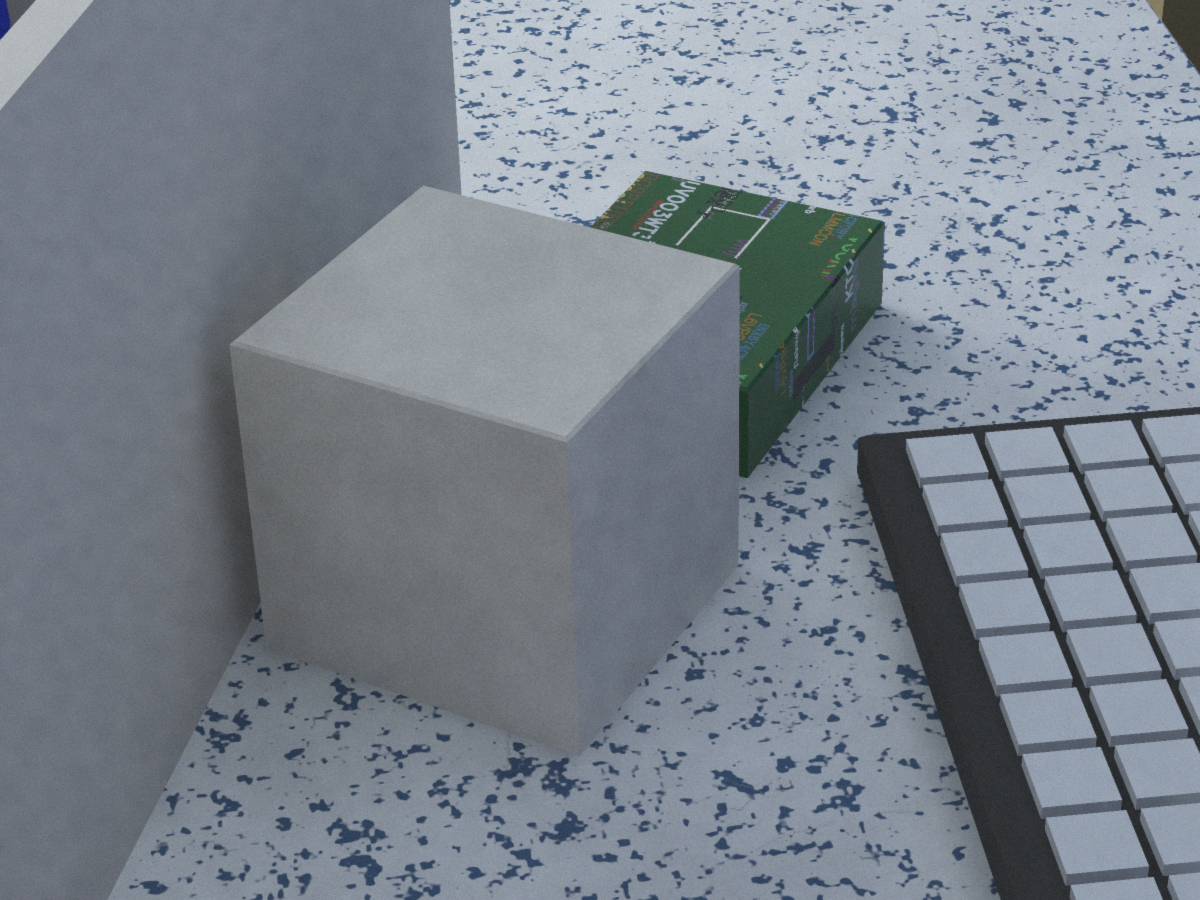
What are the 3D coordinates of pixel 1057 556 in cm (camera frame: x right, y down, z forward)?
(10.1, 2.4, 59.5)

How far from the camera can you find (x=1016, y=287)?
28.47 inches

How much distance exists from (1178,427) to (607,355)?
0.162 m

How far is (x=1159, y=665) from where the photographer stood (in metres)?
0.563

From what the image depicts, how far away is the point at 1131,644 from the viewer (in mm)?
569

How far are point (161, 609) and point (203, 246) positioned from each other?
0.075m

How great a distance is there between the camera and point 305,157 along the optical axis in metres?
0.618

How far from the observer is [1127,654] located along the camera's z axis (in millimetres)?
566

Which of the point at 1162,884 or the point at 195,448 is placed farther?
the point at 195,448

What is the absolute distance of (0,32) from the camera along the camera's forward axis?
62.2cm

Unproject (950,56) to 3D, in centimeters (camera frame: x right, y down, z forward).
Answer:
(10.9, -12.2, 83.9)

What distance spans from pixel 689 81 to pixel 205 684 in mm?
316

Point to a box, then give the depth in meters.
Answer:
[494, 461], 0.536 meters

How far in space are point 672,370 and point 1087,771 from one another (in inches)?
4.62

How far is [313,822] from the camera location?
555 mm

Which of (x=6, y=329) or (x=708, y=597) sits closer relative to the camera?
(x=6, y=329)

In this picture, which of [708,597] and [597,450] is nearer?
[597,450]

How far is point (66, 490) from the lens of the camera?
0.496 m
